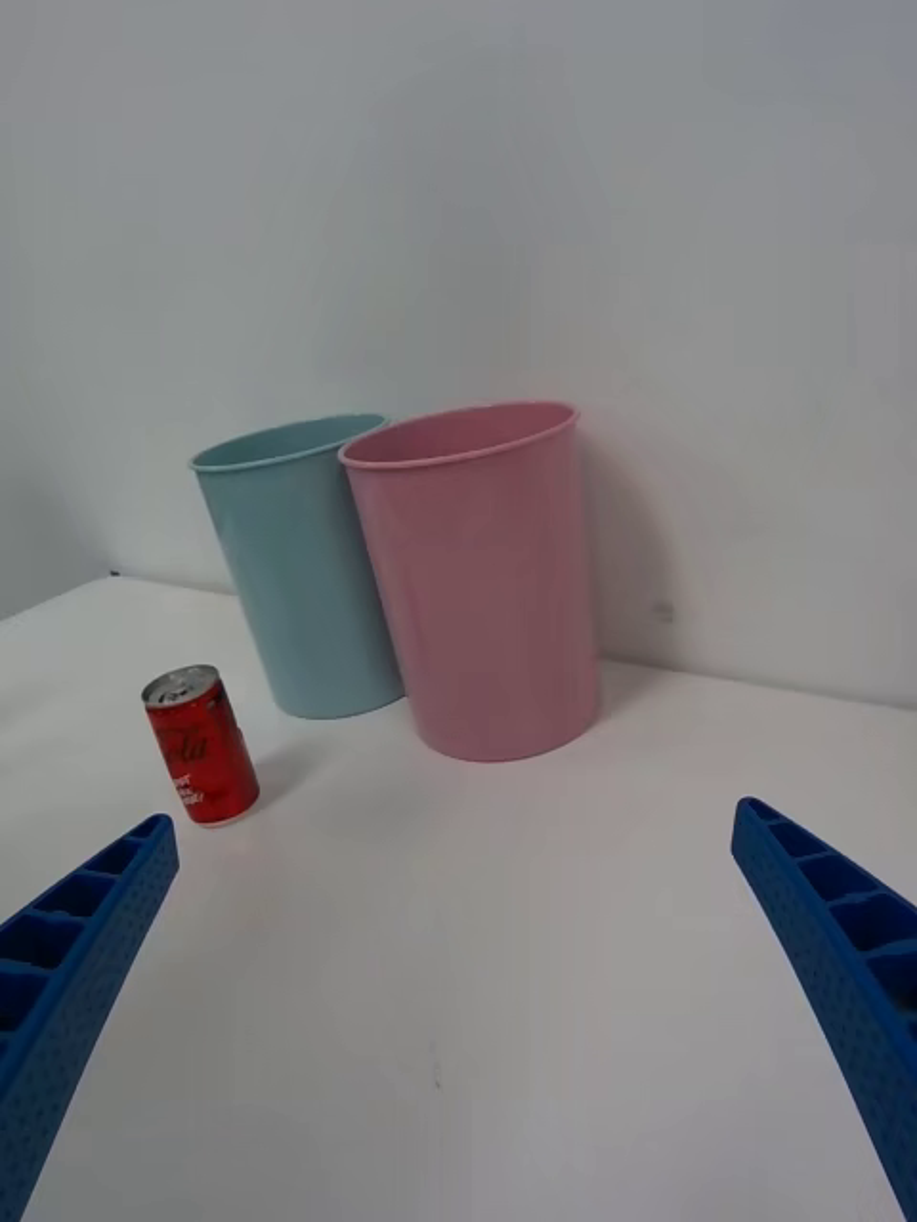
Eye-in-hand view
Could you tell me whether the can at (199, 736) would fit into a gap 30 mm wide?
No
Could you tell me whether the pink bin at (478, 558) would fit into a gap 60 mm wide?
No
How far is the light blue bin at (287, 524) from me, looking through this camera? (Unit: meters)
0.553 m
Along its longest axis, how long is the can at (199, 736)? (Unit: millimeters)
110 mm
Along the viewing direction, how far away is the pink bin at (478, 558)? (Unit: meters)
0.468 m
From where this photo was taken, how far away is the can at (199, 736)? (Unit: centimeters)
49.3 cm
